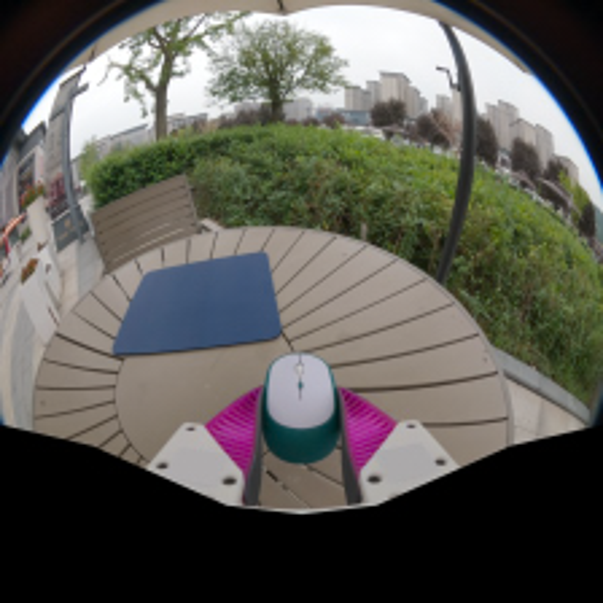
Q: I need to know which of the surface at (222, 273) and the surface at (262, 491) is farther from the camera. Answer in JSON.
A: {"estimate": "surface at (222, 273)"}
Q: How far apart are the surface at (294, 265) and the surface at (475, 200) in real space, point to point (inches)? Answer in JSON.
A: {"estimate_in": 60.9}
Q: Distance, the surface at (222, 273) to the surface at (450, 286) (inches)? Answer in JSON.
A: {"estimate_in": 53.1}
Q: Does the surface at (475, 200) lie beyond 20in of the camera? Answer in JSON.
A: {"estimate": true}
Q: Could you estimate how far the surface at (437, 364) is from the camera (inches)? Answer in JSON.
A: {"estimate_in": 9.6}
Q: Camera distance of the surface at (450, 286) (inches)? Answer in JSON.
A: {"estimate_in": 48.6}
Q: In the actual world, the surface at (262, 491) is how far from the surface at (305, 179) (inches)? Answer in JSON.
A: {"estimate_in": 79.1}
